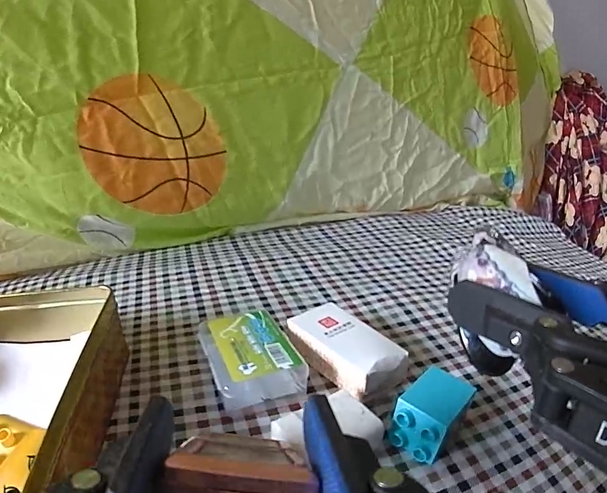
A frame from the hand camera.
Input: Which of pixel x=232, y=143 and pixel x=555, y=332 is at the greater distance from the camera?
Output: pixel x=232, y=143
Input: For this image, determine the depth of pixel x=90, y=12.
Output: Roughly 0.290 metres.
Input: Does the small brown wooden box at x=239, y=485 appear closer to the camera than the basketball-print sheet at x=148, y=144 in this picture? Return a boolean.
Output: True
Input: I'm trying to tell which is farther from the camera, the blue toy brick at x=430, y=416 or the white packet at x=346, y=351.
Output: My answer is the white packet.
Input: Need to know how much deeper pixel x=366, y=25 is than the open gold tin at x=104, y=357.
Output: 0.231 metres.
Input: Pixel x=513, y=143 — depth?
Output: It's roughly 0.598 metres from the lens.
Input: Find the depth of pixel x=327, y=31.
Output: Close to 0.415 metres.
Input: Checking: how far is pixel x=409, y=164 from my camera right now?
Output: Roughly 0.528 metres from the viewpoint.
